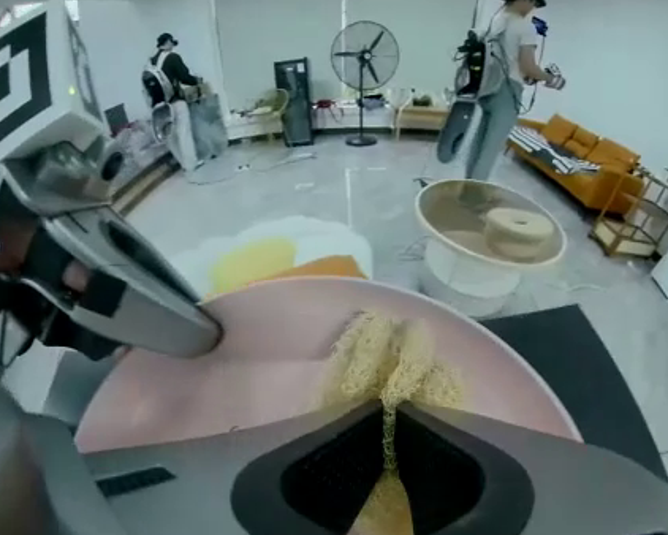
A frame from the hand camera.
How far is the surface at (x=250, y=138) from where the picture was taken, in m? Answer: 3.18
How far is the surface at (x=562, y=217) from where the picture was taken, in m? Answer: 1.37
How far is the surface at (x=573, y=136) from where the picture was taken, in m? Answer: 1.55
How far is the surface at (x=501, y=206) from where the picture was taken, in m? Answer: 0.88
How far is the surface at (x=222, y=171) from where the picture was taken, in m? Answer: 2.54
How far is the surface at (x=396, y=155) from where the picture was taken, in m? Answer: 2.37
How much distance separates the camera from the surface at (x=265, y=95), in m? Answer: 2.83
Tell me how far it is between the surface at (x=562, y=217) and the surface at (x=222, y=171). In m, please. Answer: 3.32
